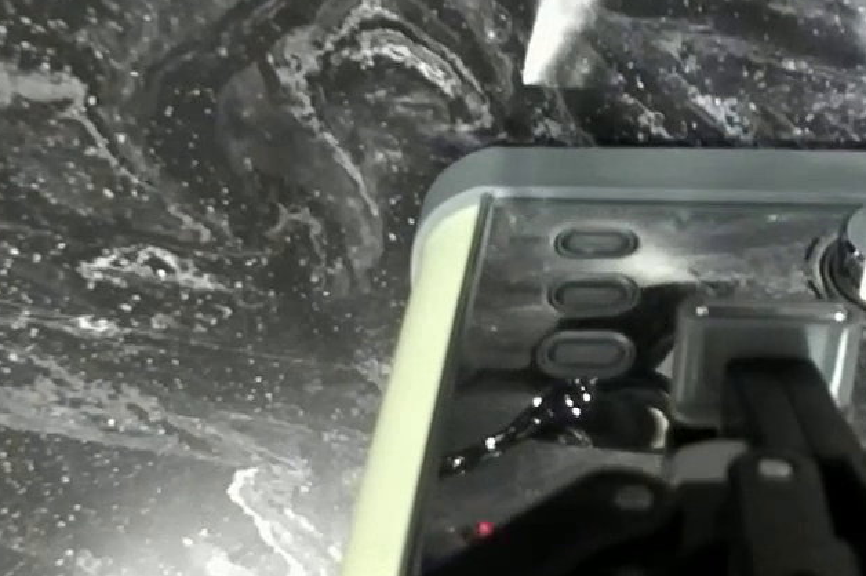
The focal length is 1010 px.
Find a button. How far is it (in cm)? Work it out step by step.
Position in the image: (585, 241)
Endpoints: (555, 242), (637, 242)
Span in pixels = 637 - 555 = 82 px
True span ≈ 1.8 cm
Distance from the camera = focal length × true span / span in pixels = 1010 × 1.8 / 82 = 22.2 cm
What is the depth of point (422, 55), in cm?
23.9
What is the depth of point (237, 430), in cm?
32.8
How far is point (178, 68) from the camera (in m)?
0.245
